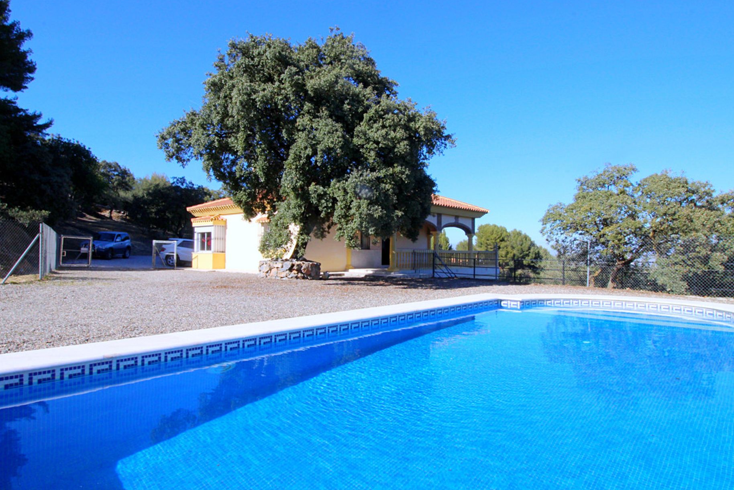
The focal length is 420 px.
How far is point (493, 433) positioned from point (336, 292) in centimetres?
887

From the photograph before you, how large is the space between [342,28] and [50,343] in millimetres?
12763

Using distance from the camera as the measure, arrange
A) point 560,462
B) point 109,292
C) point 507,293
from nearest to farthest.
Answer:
1. point 560,462
2. point 109,292
3. point 507,293

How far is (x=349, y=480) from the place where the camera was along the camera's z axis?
3.21 m

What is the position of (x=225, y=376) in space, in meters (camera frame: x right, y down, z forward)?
(-1.84, 1.71, 5.51)

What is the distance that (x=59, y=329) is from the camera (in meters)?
6.43

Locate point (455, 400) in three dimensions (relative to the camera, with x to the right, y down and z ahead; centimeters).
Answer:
(104, 183, 493)

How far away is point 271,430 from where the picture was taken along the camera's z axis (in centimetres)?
404

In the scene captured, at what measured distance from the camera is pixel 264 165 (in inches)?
538

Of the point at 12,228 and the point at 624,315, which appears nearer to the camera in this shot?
the point at 624,315

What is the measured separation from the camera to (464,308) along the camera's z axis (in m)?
10.9

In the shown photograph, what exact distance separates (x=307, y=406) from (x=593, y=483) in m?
2.82

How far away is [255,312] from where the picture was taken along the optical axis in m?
8.60

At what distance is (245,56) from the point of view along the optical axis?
1372 centimetres

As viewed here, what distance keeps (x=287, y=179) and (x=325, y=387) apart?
8790mm

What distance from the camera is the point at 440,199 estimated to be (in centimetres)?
2274

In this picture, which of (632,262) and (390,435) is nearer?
(390,435)

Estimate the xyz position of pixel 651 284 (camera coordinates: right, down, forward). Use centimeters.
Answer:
(975, 135, 1432)

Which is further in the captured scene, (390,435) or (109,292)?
(109,292)

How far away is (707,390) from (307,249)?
15.3 metres

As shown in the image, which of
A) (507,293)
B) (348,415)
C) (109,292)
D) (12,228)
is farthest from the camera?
(12,228)

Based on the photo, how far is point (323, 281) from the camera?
15915 mm

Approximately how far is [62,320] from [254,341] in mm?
3425
